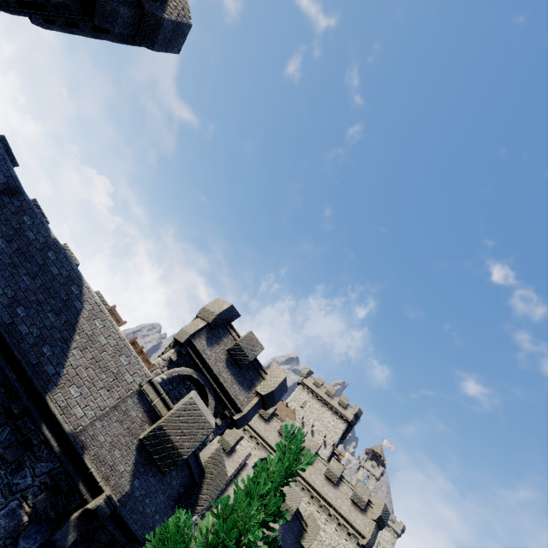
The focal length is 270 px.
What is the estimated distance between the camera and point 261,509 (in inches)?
218

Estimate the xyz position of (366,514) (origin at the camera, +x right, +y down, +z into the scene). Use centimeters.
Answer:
(871, 2252, 2569)

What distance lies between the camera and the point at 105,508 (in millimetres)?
7383

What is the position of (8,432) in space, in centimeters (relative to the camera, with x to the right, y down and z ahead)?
(-730, 437, 754)

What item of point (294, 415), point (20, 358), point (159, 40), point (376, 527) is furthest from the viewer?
point (294, 415)

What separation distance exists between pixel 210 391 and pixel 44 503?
764 centimetres

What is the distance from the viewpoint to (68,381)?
8258 mm

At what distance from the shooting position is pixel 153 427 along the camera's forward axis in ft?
27.5

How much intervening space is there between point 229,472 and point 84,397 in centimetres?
2015

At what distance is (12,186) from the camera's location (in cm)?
973

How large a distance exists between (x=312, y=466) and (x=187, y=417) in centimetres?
2546

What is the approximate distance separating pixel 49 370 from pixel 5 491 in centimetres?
297

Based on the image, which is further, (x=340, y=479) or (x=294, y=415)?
(x=294, y=415)

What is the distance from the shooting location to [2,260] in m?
8.78

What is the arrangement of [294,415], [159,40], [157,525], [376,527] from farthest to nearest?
[294,415]
[376,527]
[159,40]
[157,525]

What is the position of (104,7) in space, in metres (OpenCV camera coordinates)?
(-5.31, -8.37, 8.60)

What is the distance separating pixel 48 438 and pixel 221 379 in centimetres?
794

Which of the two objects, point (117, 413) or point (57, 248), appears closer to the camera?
point (117, 413)

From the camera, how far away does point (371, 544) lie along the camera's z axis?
24.2 m

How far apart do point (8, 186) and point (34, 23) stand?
37.8ft

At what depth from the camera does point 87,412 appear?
8164mm

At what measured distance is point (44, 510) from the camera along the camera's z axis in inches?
285
